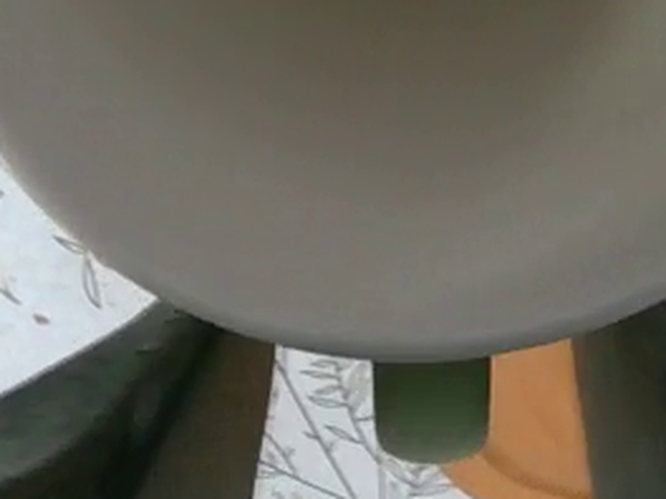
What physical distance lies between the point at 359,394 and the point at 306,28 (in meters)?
0.142

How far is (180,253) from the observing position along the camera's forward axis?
0.311 ft

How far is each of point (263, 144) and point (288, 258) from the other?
11 millimetres

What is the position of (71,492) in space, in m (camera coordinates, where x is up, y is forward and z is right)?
(-0.017, 0.080, -0.018)

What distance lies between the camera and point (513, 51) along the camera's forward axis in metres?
0.110

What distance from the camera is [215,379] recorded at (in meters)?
0.123

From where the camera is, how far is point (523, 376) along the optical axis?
23.5 centimetres

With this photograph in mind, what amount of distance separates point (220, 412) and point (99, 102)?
0.160ft

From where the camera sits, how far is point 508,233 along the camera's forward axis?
97 millimetres

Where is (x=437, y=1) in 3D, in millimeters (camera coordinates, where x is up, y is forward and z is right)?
(28, 120, 12)

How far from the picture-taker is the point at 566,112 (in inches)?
3.99

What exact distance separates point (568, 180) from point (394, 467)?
16.8 centimetres

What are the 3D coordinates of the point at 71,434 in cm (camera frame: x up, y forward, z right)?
(-1.3, 8.5, -1.9)

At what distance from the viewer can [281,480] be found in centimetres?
25.9

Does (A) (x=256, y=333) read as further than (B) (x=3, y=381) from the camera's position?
No

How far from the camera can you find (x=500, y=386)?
23.7 centimetres

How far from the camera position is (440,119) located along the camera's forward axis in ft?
0.347

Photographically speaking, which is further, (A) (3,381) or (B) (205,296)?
(A) (3,381)

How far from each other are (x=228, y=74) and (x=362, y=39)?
19mm

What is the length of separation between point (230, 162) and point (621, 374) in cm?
5.1
